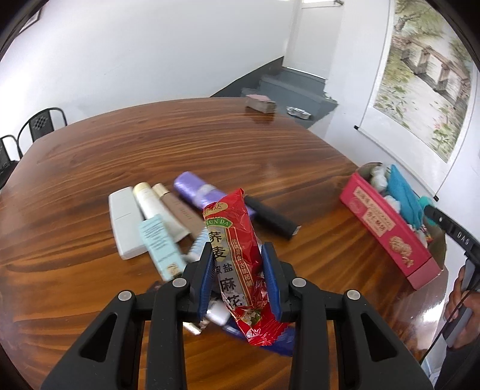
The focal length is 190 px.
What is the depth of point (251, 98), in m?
0.59
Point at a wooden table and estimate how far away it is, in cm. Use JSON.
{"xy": [149, 144], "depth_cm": 34.4}
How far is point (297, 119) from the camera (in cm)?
120.8
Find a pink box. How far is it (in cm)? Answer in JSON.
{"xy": [387, 227], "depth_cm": 21.3}
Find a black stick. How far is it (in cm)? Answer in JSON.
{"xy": [271, 218], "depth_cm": 21.7}
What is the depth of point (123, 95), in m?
1.27
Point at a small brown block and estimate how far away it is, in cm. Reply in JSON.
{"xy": [260, 103], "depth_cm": 57.0}
